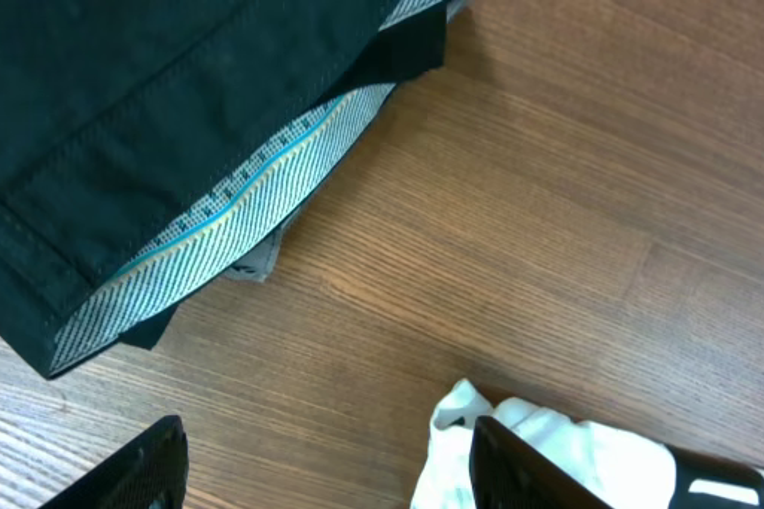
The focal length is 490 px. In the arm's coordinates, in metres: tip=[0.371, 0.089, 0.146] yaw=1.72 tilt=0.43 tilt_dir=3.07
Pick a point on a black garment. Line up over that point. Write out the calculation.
Black garment: pixel (58, 116)
Going straight down, the gripper lands at: (300, 323)
Gap right in the image ≈ -0.073 m
Gap up in the image ≈ 0.075 m
Image right, in the arm's axes = (cos(yaw), sin(yaw)) = (cos(1.72), sin(1.72)) = (-0.149, 0.989)
Image up, in the arm's axes = (-sin(yaw), cos(yaw)) = (-0.989, -0.149)
Move = gap right * image right + gap up * image up = -0.073 * (-0.149, 0.989) + 0.075 * (-0.989, -0.149) = (-0.063, -0.083) m
New position = tip + move = (0.371, 0.089) + (-0.063, -0.083) = (0.308, 0.006) m
Distance to move = sqrt((-0.063)^2 + (-0.083)^2) = 0.104 m
Already lined up (within 0.02 m)? 0.104 >= 0.02, so no
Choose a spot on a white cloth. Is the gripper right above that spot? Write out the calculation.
White cloth: pixel (621, 463)
Going straight down, the gripper lands at: (300, 323)
Gap right in the image ≈ 0.173 m
Gap up in the image ≈ -0.075 m
Image right, in the arm's axes = (cos(yaw), sin(yaw)) = (cos(1.72), sin(1.72)) = (-0.149, 0.989)
Image up, in the arm's axes = (-sin(yaw), cos(yaw)) = (-0.989, -0.149)
Move = gap right * image right + gap up * image up = 0.173 * (-0.149, 0.989) + (-0.075) * (-0.989, -0.149) = (0.048, 0.182) m
New position = tip + move = (0.371, 0.089) + (0.048, 0.182) = (0.419, 0.271) m
Distance to move = sqrt(0.048^2 + 0.182^2) = 0.188 m
Lined up (within 0.02 m)? 0.188 >= 0.02, so no
